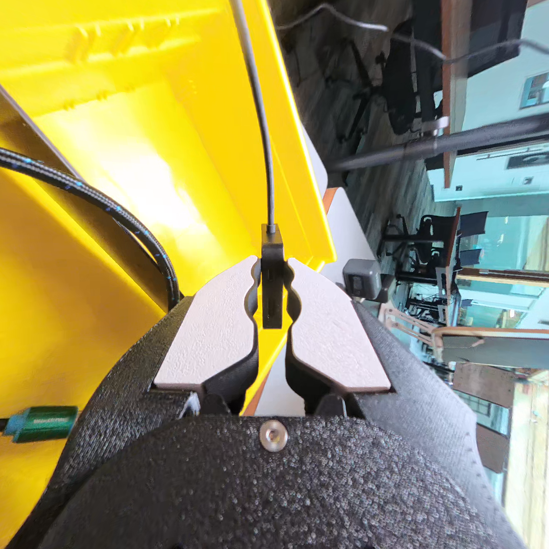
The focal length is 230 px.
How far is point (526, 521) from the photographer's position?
145.56 inches

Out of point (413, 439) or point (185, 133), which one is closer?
point (413, 439)

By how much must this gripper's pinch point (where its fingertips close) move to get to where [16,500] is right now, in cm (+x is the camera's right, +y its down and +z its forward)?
(-16.8, 15.6, 0.6)

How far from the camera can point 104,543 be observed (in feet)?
0.119

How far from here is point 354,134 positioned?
6.622ft

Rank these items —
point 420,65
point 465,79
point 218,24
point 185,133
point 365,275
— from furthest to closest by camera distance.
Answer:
point 465,79
point 420,65
point 365,275
point 185,133
point 218,24

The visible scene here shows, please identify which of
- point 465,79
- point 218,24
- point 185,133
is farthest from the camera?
point 465,79

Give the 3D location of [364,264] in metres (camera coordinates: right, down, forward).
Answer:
(0.178, -0.021, 0.458)

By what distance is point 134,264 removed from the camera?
0.513 feet

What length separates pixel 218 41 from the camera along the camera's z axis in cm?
15.5

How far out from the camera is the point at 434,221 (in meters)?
2.907

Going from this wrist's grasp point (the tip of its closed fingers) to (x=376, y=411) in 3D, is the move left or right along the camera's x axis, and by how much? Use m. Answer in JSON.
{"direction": "right", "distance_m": 0.027}

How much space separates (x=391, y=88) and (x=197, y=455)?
2033 mm

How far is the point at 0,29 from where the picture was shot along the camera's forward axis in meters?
0.080

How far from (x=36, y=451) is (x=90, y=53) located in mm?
244

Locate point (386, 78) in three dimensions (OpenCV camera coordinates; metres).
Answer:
(0.723, -1.261, 1.484)

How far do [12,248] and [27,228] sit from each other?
0.046 feet

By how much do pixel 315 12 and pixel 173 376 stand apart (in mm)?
2180

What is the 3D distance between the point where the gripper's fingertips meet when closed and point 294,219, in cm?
10.2

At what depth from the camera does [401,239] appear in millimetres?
2804

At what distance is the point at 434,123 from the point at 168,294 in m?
0.411

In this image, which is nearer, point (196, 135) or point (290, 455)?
point (290, 455)

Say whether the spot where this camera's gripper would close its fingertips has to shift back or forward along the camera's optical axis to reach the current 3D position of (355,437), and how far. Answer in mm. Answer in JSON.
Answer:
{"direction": "back", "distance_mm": 95}

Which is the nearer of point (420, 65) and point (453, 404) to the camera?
point (453, 404)

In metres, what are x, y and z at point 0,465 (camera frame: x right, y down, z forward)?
(-0.172, 0.120, 0.144)

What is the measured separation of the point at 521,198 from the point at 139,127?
6.658 metres

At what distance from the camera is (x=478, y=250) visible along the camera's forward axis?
141.43 inches
